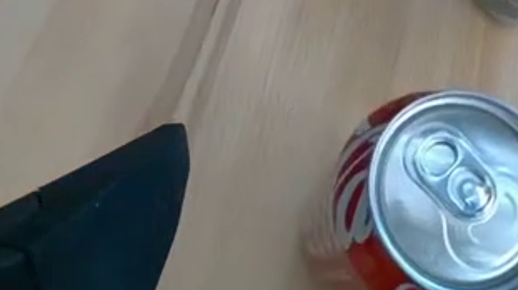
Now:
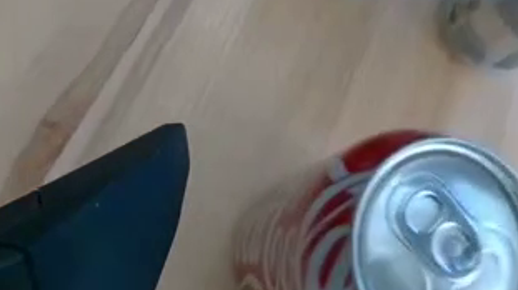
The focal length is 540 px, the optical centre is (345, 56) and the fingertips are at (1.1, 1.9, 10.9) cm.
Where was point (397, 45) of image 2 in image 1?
[434, 17]
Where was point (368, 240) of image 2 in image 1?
[385, 185]
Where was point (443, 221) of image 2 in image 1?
[458, 165]
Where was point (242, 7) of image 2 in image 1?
[283, 12]
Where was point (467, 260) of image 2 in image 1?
[481, 200]
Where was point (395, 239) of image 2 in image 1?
[412, 183]
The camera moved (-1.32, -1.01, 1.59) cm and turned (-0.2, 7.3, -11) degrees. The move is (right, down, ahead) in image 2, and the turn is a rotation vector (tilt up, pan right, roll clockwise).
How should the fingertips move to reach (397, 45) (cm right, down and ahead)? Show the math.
In image 1: (434, 17)
Lens distortion: small
Corrected for the turn = (434, 17) rotated by (0.2, -7.3, 11) degrees = (371, 27)
Disparity in x = 371 − 397 = -26 px
Pixels from centre = 371 − 345 = 26 px
Depth = (focal length × move right − pixels from centre × move ahead) / disparity = (540 × (-1.32) − 26 × 1.59) / (-26) = (-712.8 − 41.34) / (-26) = -754.14 / (-26) = 29.0 cm
Right of the camera = (x − centre x) × depth / focal length = (397 − 345) × 29.0 / 540 = 2.8 cm
Down from the camera = (y − centre y) × depth / focal length = (45 − 56) × 29.0 / 540 = -0.6 cm
From the fingertips = (right, down, depth) − fingertips = (2.8, -0.6, 29.0) − (1.1, 1.9, 10.9) = (1.7, -2.5, 18.1) cm
Between the fingers? no
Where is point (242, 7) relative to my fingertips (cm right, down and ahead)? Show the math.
In image 1: (283, 12)
Lens distortion: small
Corrected for the turn = (283, 12) rotated by (0.2, -7.3, 11) degrees = (222, -9)
Disparity in x = 222 − 242 = -20 px
Pixels from centre = 222 − 345 = -123 px
Depth = (focal length × move right − pixels from centre × move ahead) / disparity = (540 × (-1.32) − (-123) × 1.59) / (-20) = (-712.8 − (-195.57)) / (-20) = -517.23 / (-20) = 25.9 cm
Right of the camera = (x − centre x) × depth / focal length = (242 − 345) × 25.9 / 540 = -4.9 cm
Down from the camera = (y − centre y) × depth / focal length = (7 − 56) × 25.9 / 540 = -2.4 cm
From the fingertips = (right, down, depth) − fingertips = (-4.9, -2.4, 25.9) − (1.1, 1.9, 10.9) = (-6.0, -4.3, 15.0) cm
Between the fingers? no
